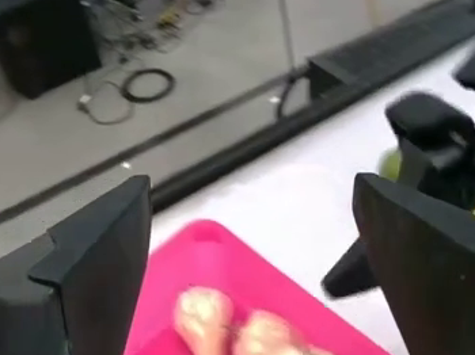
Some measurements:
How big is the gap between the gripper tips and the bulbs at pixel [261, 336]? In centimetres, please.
19.2 cm
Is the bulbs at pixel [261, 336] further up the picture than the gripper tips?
no
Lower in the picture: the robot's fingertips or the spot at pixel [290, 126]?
the robot's fingertips
